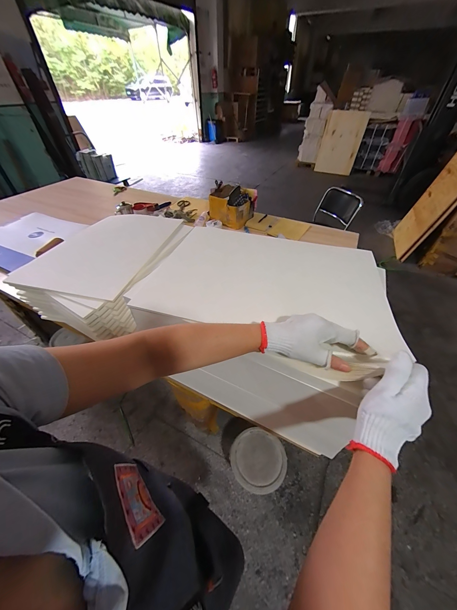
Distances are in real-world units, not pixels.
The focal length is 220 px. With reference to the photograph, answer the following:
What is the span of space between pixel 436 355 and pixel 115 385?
2.168 metres

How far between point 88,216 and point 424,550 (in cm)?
256.6

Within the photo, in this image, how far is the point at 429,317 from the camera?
6.163ft

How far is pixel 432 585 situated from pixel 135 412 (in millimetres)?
1542

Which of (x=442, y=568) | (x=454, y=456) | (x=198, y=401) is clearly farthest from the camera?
(x=454, y=456)

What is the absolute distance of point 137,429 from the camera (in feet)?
4.267

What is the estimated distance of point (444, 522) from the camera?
3.372ft

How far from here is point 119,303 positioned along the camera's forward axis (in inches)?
25.58

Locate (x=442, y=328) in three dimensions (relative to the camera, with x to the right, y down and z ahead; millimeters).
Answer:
(1737, 191, 1794)

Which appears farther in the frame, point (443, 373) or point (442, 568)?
point (443, 373)

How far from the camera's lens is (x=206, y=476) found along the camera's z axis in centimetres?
114.3

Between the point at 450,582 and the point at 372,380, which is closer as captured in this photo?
the point at 372,380

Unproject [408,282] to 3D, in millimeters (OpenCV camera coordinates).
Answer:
(1783, -222, 2186)

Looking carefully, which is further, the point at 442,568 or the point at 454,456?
the point at 454,456

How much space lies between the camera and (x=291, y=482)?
1126 mm

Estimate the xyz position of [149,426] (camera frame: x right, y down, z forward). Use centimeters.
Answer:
(-47.3, 72.1, 131.3)

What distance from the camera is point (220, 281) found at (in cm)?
71.2

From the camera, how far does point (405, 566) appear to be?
36.74 inches

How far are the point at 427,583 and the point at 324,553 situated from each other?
1294 mm

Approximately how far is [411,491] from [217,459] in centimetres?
98.1

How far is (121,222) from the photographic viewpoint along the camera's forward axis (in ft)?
3.258

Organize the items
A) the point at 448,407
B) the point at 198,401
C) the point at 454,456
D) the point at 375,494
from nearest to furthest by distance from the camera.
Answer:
the point at 375,494
the point at 198,401
the point at 454,456
the point at 448,407

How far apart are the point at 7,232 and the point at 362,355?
68.09 inches
